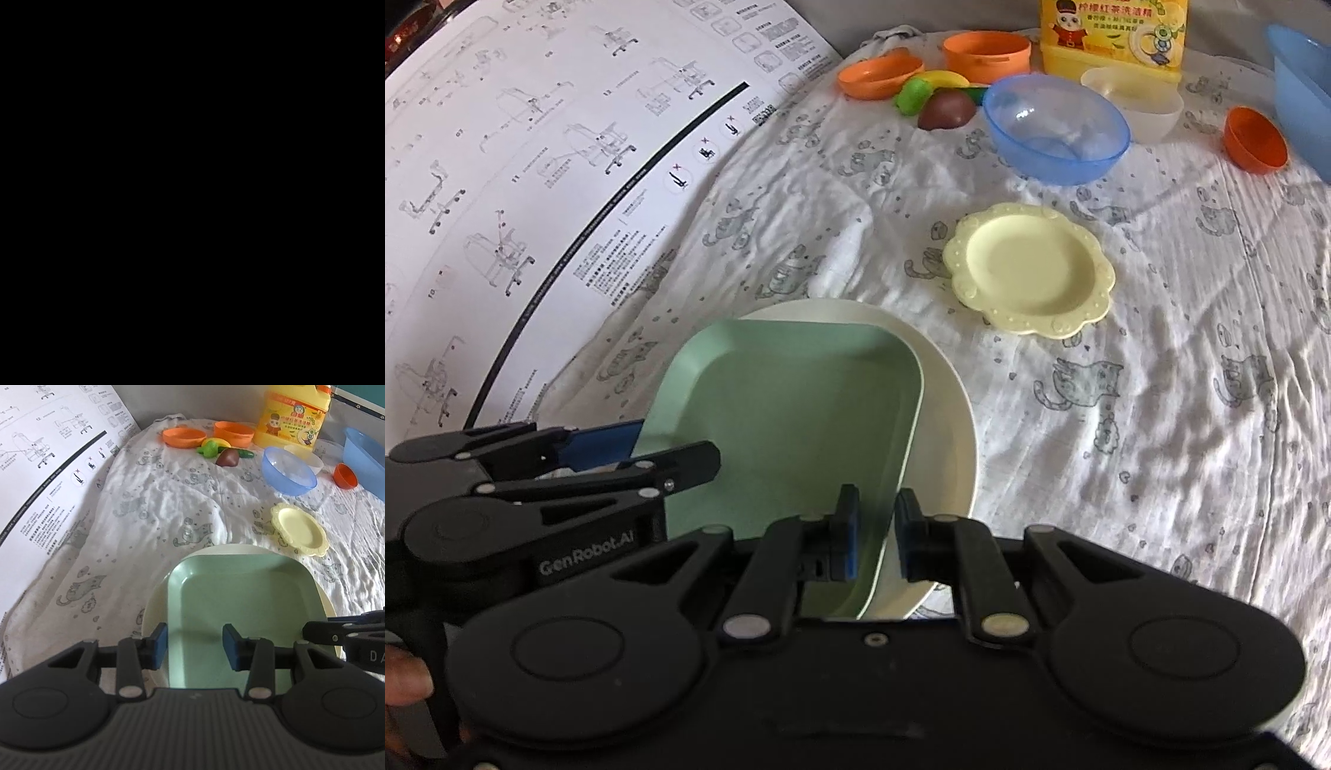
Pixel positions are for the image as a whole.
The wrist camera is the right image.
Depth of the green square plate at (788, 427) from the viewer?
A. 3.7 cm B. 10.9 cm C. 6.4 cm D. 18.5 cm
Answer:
D.
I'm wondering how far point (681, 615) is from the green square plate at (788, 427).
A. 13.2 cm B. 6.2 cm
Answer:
A.
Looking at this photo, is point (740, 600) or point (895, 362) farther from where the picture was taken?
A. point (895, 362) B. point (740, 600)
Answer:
A.
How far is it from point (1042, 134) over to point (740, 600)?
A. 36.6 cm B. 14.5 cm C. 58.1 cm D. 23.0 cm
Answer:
A.
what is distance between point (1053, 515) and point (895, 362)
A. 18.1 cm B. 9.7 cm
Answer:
B.
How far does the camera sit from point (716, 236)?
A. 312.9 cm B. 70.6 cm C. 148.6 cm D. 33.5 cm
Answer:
D.
